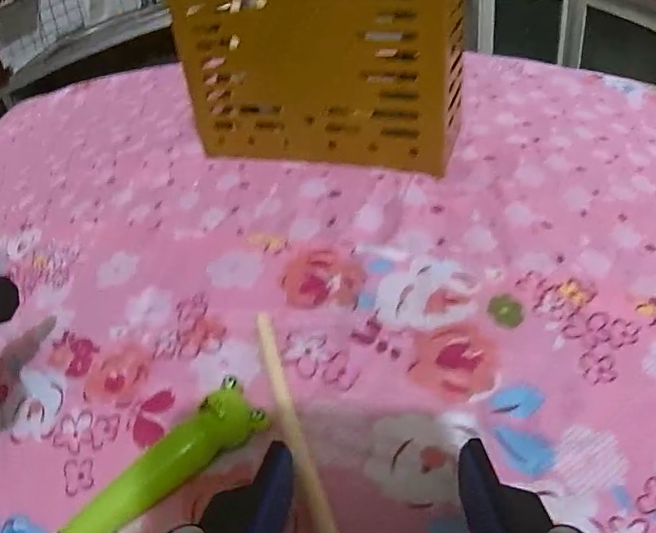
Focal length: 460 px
Operator: point [60, 24] vs point [562, 496], which is further away
Format: JSON
Robot: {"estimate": "point [60, 24]"}
Operator: point [100, 95] vs point [82, 25], which is further away
Format: JSON
Robot: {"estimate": "point [82, 25]"}
Operator: point [418, 381] vs point [488, 443], which is further away
Format: JSON
Robot: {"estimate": "point [418, 381]"}
Operator: Estimate the distance from the camera to point [575, 43]. (Unit: mm) Format: JSON
Robot: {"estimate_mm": 1098}
Operator: How long would a straight line from point [60, 24] to point [562, 496] be? (Unit: mm) Format: JSON
Robot: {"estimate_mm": 1730}
Operator: Measure point [488, 443] to point [100, 95], straight line. (Unit: mm) Format: JSON
Robot: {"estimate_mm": 512}
